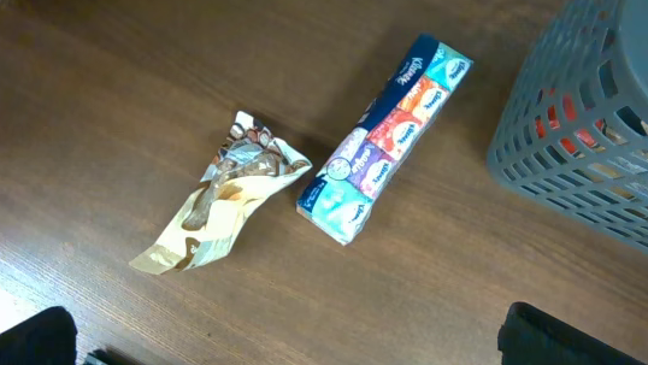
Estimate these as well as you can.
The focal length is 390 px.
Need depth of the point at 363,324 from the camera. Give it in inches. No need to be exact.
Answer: 18 in
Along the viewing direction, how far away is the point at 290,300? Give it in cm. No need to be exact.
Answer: 45 cm
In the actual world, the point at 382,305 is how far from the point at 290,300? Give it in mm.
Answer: 108 mm
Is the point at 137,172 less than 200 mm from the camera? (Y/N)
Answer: N
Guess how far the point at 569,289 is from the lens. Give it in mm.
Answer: 483 mm
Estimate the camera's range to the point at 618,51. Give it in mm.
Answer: 241 mm
